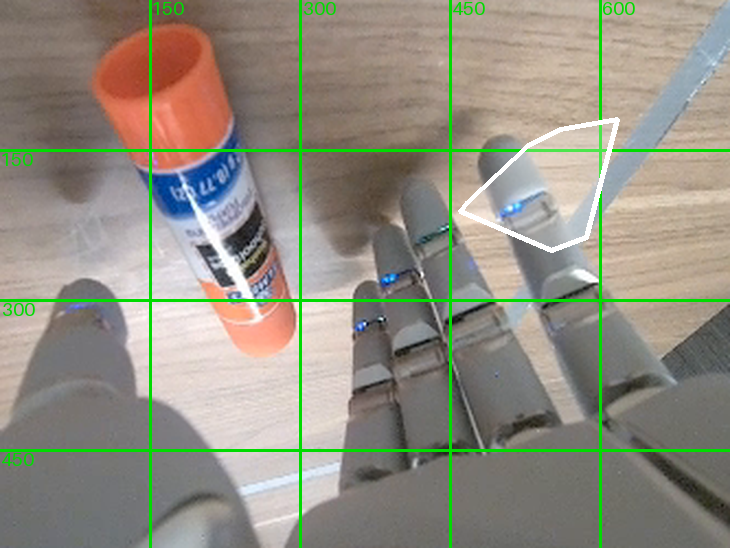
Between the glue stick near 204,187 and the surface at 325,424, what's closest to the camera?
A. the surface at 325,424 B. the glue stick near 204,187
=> B
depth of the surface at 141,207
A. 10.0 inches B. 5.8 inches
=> B
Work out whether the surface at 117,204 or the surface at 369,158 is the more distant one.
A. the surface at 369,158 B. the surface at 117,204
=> A
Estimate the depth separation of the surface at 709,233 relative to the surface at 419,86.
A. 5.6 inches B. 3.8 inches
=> A
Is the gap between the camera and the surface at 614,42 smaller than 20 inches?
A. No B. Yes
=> B
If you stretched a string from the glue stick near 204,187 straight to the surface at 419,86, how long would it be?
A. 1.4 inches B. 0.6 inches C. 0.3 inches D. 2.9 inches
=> D
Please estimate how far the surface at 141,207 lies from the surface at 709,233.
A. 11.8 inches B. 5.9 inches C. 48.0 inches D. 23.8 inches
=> A
